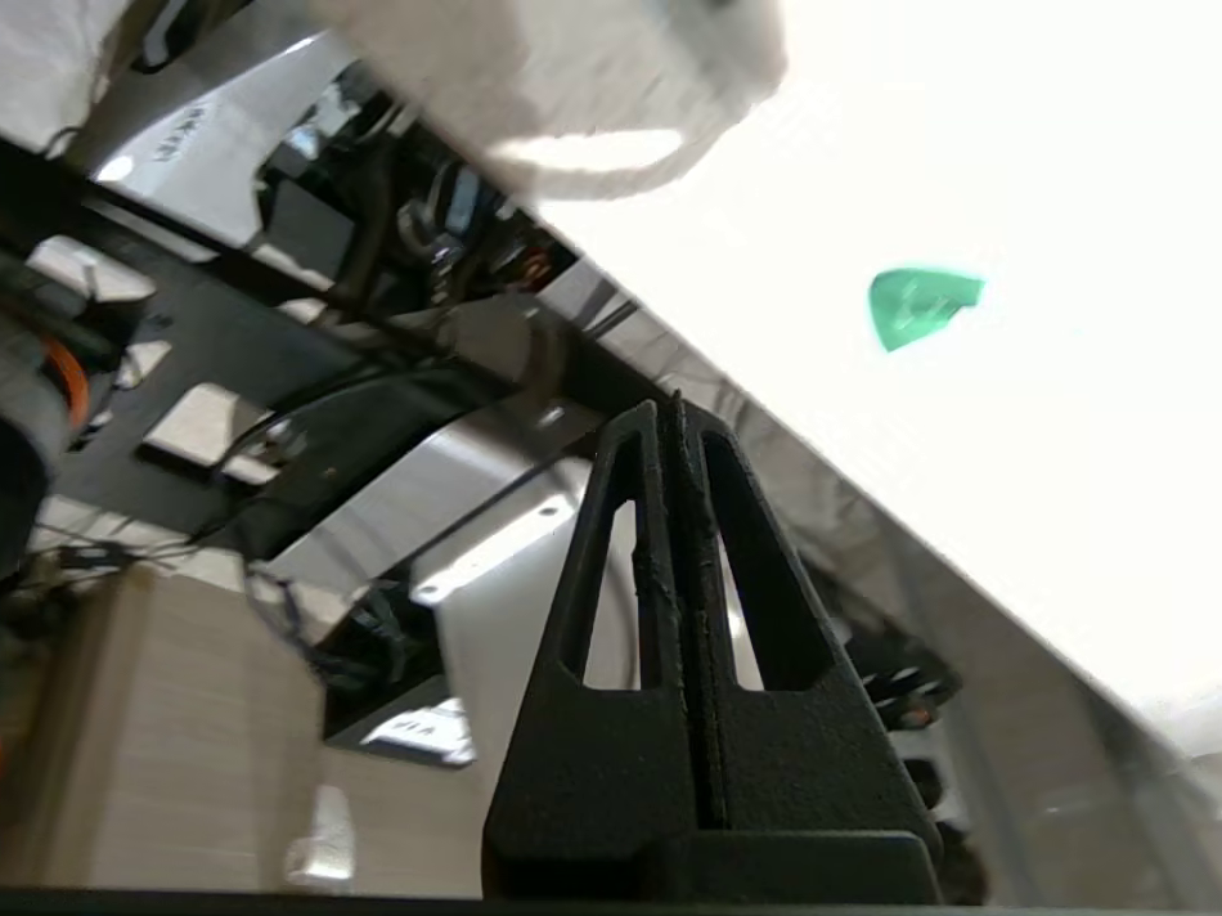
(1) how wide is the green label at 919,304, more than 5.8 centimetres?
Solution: No
